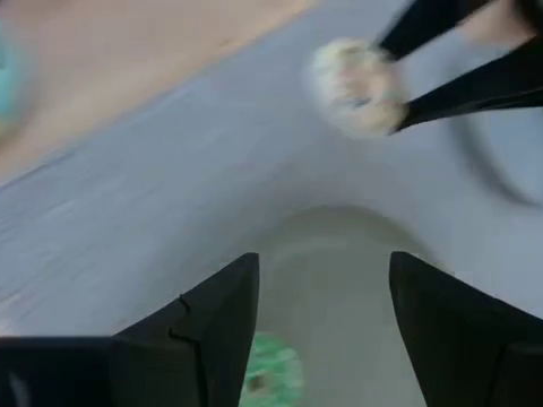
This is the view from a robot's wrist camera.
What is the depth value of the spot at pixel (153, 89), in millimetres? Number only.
237
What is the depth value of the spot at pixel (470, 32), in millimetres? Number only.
438
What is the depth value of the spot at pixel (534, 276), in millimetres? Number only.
349
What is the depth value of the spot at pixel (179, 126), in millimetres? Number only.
237
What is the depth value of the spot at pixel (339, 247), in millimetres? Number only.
250
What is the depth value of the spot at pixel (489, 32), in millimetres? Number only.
461
